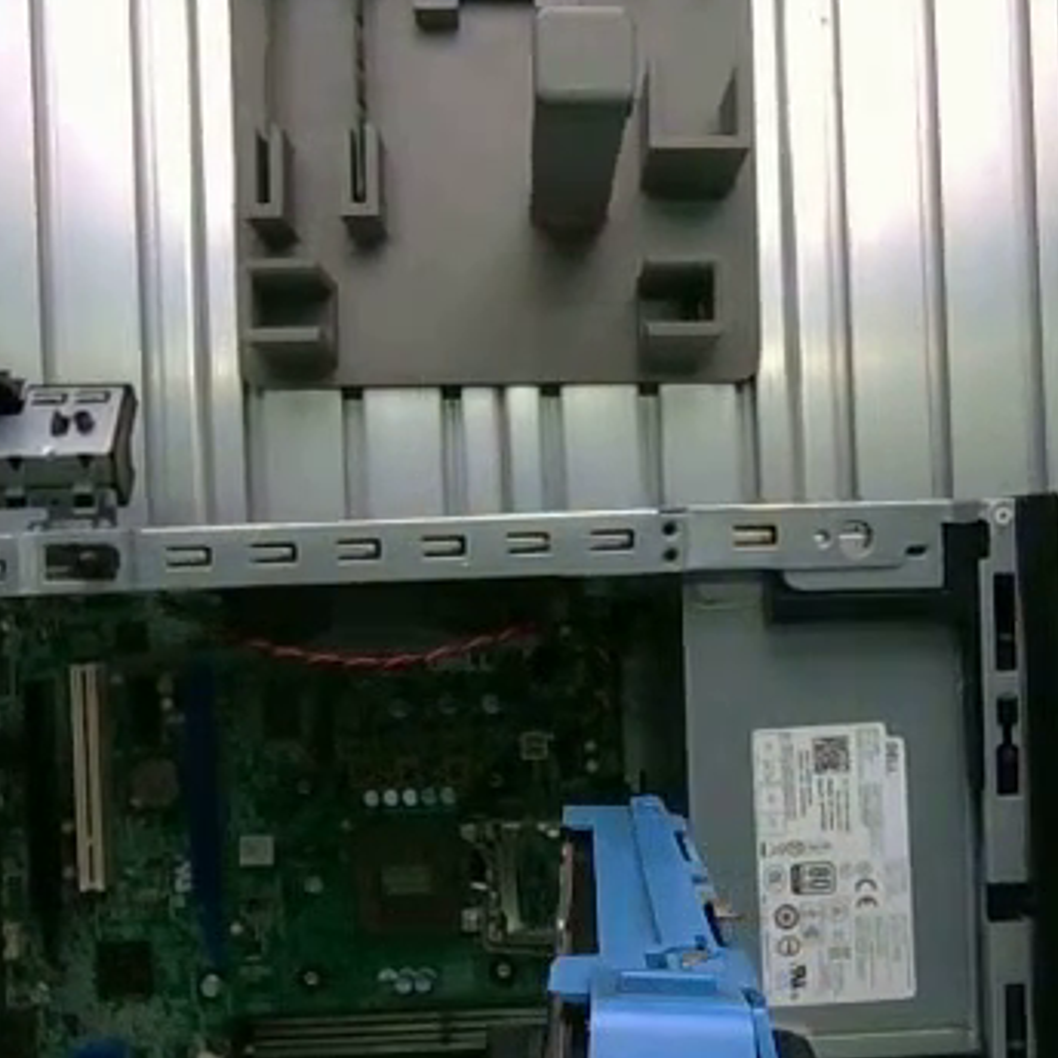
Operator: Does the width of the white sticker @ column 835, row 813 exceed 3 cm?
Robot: yes
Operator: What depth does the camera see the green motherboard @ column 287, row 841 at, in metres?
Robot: 0.471 m.
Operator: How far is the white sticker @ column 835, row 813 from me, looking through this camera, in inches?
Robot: 13.3 in, roughly.
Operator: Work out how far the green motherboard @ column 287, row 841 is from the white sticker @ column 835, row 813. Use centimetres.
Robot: About 23.0 cm.
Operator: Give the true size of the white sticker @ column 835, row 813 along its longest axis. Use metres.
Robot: I'd put the white sticker @ column 835, row 813 at 0.076 m.
